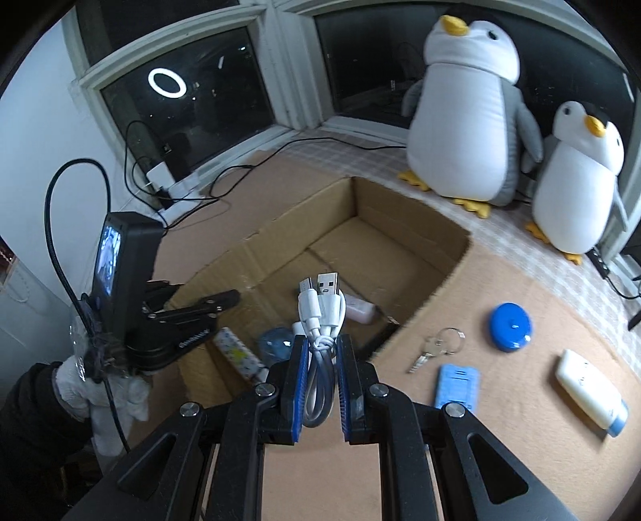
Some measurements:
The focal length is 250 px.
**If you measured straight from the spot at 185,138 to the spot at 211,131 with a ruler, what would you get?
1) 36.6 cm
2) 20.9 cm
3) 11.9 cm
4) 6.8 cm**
4

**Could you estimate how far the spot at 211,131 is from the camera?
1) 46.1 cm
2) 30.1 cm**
1

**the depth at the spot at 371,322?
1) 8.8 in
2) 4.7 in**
1

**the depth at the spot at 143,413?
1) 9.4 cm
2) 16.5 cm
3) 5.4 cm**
2

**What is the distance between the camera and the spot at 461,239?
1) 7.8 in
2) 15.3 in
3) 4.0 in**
1

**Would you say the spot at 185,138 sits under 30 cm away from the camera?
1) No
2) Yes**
1

